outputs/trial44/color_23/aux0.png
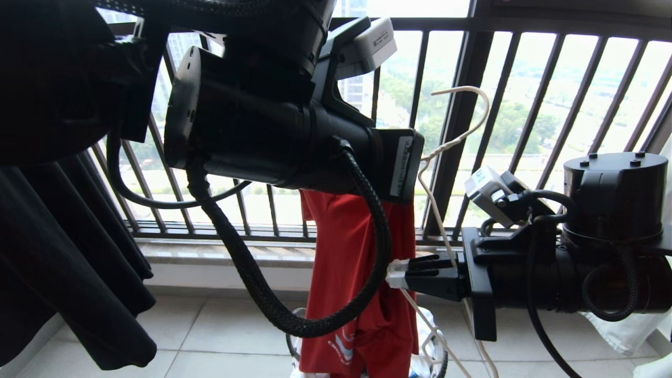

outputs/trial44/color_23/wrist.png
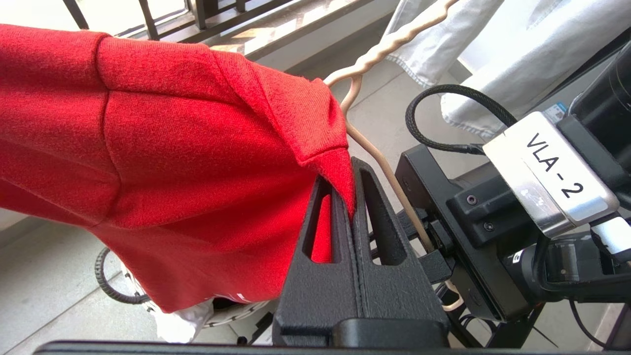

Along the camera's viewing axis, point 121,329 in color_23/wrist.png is 0.854 metres out.
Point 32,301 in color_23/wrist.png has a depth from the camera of 0.830 metres.
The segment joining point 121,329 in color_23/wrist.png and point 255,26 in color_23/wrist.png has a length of 0.940 metres.
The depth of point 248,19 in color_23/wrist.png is 0.941 metres.
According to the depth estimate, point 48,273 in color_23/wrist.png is 0.857 metres from the camera.
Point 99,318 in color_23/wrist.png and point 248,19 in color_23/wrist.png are 0.933 metres apart.
